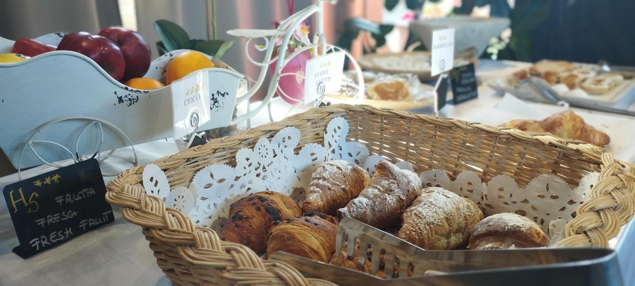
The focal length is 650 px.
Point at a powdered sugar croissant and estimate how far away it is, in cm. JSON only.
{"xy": [384, 196], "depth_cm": 60.1}
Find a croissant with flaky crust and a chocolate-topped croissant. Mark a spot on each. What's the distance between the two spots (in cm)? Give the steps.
Croissant with flaky crust: at (563, 128), depth ≈ 81.8 cm
Chocolate-topped croissant: at (257, 218), depth ≈ 55.4 cm
Offset in the image plane ≈ 37.2 cm
Depth offset = 81.8 − 55.4 = 26.4 cm
Straight-line distance = √(offset in the image plane² + depth offset²) = √(37.2² + 26.4²) = 45.6 cm
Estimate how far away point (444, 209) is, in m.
0.569
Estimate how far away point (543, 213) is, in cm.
61.0
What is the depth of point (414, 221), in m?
0.561
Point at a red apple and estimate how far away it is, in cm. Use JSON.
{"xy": [96, 51], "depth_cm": 61.8}
